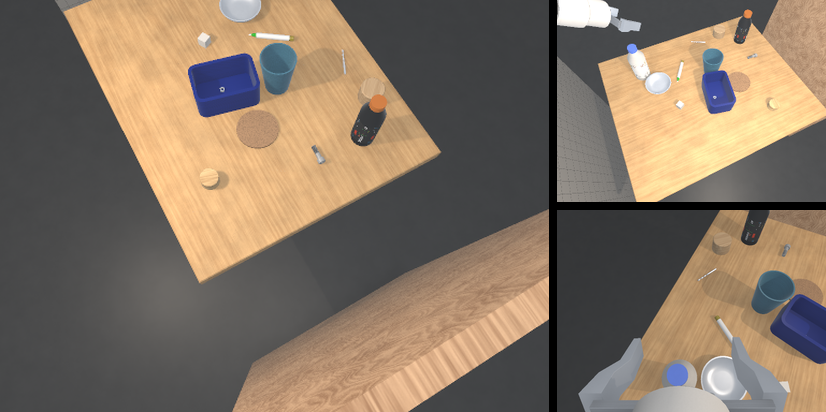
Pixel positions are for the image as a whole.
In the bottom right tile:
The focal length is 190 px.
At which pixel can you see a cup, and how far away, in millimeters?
[773,289], 451 millimeters

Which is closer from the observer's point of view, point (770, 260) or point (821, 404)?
point (821, 404)

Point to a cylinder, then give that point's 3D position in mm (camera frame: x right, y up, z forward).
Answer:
[721, 243], at (83, 185, 513)

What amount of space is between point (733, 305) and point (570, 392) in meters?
0.98

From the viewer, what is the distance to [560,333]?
1094 millimetres

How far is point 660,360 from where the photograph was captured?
0.42 m

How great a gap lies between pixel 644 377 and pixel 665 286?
0.87 meters

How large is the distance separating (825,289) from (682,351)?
0.41 meters

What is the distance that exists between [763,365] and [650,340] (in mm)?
264

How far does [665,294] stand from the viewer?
1.20 meters

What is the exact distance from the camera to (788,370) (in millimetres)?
411

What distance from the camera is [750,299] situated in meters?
0.48

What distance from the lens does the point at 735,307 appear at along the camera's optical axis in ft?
1.55

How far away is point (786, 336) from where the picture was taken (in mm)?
416

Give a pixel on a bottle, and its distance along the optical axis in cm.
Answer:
(679,374), 26.4 cm

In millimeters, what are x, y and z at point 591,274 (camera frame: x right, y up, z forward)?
(-676, 247, 1264)

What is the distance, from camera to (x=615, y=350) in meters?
1.05

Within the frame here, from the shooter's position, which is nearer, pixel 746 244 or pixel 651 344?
pixel 651 344

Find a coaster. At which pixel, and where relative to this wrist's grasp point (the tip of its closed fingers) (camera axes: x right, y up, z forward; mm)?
[808,290], offset (310, 88, 314)

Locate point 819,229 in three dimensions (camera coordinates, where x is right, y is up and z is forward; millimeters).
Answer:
(518, 330, 762)

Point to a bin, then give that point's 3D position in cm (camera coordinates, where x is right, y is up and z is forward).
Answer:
(805, 322), at (27.7, -2.9, 45.3)

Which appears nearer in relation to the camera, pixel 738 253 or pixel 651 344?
pixel 651 344

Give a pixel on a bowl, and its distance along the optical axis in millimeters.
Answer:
[722, 379], 400 millimeters
